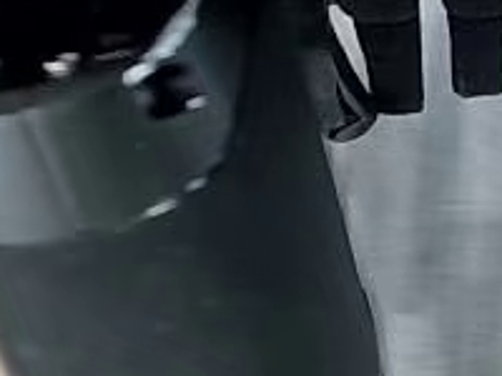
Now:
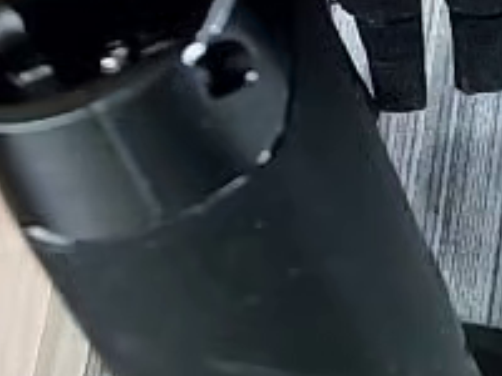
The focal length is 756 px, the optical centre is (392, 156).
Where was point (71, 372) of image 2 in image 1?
hidden
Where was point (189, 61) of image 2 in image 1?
moved
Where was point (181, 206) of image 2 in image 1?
on the gripper
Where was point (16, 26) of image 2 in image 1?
on the gripper
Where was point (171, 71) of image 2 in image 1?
on the gripper
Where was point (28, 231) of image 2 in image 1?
on the gripper
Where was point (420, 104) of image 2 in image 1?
on the gripper
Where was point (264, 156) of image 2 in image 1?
on the gripper
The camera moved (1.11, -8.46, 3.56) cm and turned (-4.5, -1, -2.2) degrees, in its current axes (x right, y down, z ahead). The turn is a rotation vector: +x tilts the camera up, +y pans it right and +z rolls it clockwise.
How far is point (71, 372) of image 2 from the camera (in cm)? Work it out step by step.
Same point in image 1: hidden, so can't triangulate
Depth by eye ≈ 62.3 cm
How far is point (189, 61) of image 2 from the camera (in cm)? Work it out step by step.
Same point in image 1: it moved, so can't triangulate
Depth by eye ≈ 6.2 cm
